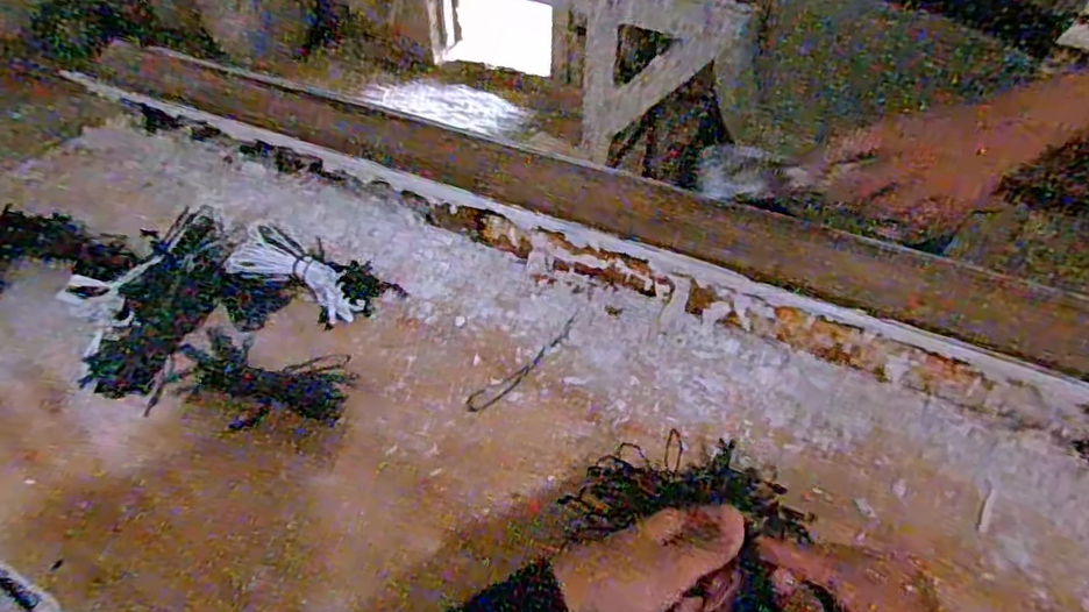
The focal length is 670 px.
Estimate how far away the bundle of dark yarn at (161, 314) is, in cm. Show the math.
Opposite edges: (216, 219), (95, 393)
Physical span ≈ 18.4 cm
Apparent span = √((216 - 95)² + (393 - 219)²) = 212 px
Distance = focal length · physical span / apparent span = 670 · 18.4 / 212 = 58.2 cm
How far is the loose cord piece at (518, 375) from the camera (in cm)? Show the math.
Opposite edges: (465, 407), (578, 317)
Physical span ≈ 12.7 cm
Apparent span = √((578 - 465)² + (407 - 317)²) = 144 px
Distance = focal length · physical span / apparent span = 670 · 12.7 / 144 = 59.1 cm
